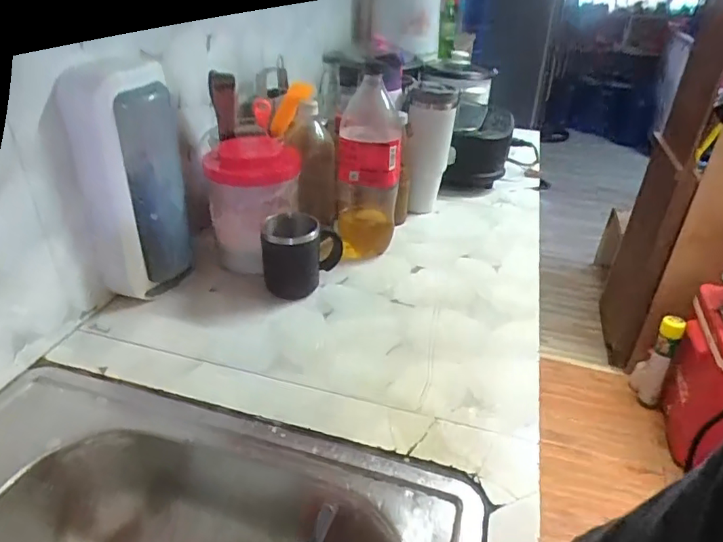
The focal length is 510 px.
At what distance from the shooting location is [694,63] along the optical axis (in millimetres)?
1392

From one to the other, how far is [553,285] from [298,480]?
2.007 meters

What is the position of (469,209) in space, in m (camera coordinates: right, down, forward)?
(0.222, -0.128, 1.058)

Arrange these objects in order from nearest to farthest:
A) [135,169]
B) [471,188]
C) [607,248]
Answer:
[135,169] → [471,188] → [607,248]

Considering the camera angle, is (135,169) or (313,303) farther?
(313,303)

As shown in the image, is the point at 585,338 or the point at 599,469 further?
the point at 585,338

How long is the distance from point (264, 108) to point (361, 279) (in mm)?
321

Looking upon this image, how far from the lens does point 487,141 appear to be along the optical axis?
1061 millimetres

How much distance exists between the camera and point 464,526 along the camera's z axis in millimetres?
478

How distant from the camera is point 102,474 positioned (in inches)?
21.75

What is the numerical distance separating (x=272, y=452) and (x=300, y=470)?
0.119 feet

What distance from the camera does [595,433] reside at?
1598 millimetres

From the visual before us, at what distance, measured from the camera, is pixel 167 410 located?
581mm

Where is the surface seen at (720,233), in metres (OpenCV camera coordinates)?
(1.023, -0.107, 1.461)

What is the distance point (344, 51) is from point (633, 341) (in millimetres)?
1454

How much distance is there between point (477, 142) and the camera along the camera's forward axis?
106.4 cm

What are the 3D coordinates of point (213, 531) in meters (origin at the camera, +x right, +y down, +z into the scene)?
(-0.157, 0.278, 0.546)

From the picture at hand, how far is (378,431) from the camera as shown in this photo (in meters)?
0.562

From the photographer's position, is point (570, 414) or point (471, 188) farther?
point (570, 414)

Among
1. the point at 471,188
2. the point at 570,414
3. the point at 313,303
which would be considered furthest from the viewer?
the point at 570,414

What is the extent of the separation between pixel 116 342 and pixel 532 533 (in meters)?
0.539

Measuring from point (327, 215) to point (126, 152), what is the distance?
394 mm

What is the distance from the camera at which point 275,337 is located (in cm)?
66.7
